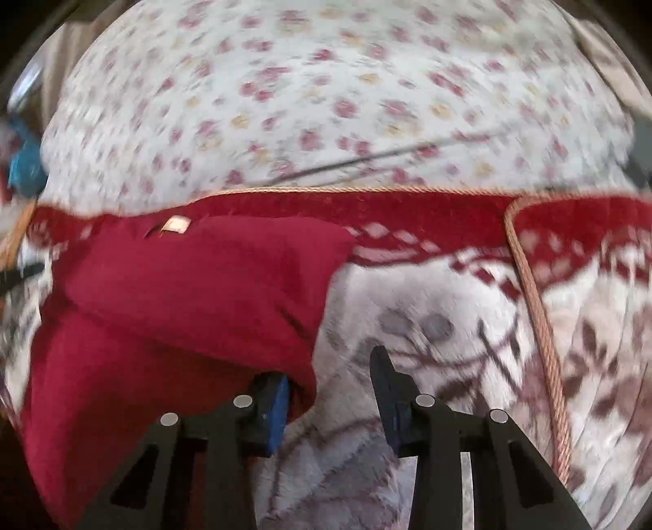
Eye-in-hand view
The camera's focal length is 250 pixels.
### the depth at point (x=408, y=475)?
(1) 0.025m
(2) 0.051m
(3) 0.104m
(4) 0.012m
(3) 0.104m

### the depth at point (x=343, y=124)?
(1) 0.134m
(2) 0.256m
(2) 0.256m

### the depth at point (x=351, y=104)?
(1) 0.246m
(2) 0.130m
(1) 0.246m

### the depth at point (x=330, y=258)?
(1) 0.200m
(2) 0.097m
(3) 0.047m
(1) 0.200m

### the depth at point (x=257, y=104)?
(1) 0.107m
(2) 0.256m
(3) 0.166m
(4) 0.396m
(2) 0.256m

